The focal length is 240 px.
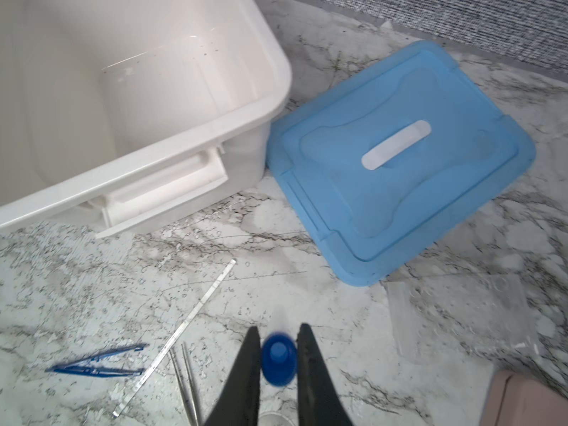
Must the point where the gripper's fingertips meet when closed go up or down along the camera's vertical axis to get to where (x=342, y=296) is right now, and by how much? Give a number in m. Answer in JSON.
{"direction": "down", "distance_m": 0.047}

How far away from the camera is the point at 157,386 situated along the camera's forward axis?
0.267 metres

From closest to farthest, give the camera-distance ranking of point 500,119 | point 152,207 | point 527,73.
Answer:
point 152,207 < point 500,119 < point 527,73

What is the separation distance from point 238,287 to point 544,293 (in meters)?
0.372

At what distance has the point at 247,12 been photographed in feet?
0.590

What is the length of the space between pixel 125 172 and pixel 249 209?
18.4 centimetres

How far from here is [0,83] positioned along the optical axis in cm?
19.1

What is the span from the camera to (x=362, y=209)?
0.309 meters

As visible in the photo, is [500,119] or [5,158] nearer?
[5,158]

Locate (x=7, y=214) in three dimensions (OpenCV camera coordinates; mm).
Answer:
(-167, 1, 136)

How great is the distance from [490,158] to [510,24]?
23.1 centimetres

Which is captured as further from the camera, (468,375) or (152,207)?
(468,375)

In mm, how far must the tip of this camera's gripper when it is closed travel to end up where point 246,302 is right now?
206

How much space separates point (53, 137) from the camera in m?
0.225

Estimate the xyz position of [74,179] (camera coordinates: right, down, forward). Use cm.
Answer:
(-13.1, -2.0, 14.3)

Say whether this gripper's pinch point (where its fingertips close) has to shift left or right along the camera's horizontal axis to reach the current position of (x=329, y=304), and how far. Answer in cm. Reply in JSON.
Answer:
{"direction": "right", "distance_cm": 5.9}

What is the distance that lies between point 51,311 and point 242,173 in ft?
0.927

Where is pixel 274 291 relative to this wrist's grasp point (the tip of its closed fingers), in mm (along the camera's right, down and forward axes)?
(-7, 43, 199)

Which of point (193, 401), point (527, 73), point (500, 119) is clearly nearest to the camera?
point (193, 401)

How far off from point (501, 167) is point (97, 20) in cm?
57.9

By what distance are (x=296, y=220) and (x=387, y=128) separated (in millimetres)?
178

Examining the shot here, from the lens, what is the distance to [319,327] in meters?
0.287

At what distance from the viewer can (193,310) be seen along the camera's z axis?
283 mm

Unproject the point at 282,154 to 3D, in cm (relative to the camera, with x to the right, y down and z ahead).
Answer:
(-0.3, -7.5, 32.2)

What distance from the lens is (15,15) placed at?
9.36 inches

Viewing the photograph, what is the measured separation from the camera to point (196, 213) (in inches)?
12.44

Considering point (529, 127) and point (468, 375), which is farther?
point (529, 127)
